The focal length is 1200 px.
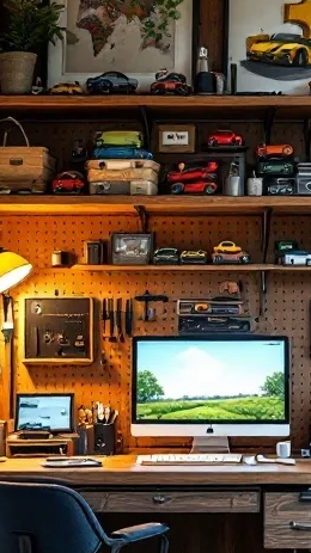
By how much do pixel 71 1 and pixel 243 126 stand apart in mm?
885

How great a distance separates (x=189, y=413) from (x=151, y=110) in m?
1.23

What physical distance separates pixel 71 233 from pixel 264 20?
119 cm

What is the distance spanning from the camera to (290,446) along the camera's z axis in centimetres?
480

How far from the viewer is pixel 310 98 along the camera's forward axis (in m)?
4.61

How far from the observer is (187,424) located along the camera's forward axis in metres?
4.76

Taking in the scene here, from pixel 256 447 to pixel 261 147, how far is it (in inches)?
48.5

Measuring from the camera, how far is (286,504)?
169 inches

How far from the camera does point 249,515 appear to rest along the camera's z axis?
15.9ft

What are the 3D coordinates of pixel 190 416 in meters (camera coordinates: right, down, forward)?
(0.14, 0.56, 4.76)

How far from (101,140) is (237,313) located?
0.89m

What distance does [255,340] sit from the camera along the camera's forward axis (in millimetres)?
4777

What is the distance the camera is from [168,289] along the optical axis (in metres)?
5.00

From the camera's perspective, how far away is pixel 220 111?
4872 mm

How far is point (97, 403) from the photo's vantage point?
4983 mm

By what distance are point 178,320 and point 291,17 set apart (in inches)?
52.8

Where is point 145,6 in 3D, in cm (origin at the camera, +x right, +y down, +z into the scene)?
(-4, -112, 499)

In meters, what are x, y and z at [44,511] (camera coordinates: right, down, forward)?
(-0.34, 0.72, 3.69)
